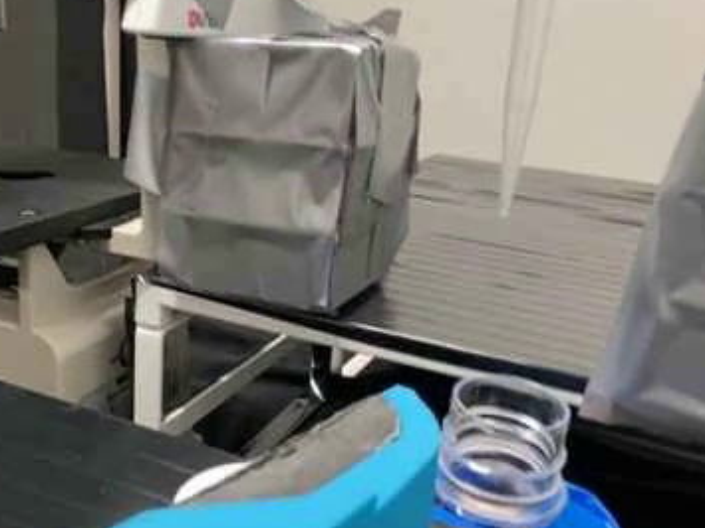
Estimate the real-world distance between the bottle at column 501, row 467 and the spot at pixel column 102, row 507. (Unit: millimeters) 110mm.
Please tell me the depth of the bottle at column 501, row 467 as seen from the camera. (Unit: millimeters) 245mm.
Measured from the camera, is the spot at pixel column 630, row 82 farther than the spot at pixel column 102, row 507? Yes.
Is the spot at pixel column 578, row 50 further back in the scene than the spot at pixel column 346, row 344? Yes.
How do the spot at pixel column 223, row 161 and the spot at pixel column 594, row 251 compare, which is closer to the camera? The spot at pixel column 223, row 161.
